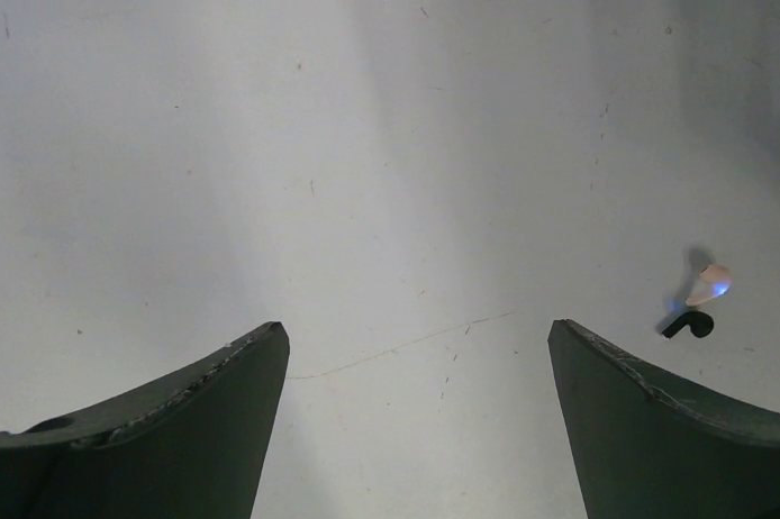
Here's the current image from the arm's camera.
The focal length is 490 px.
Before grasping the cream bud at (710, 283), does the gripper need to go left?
no
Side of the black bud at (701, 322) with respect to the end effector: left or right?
right
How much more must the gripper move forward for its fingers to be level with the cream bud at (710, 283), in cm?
10.8
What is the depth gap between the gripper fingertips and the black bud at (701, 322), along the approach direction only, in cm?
9.0
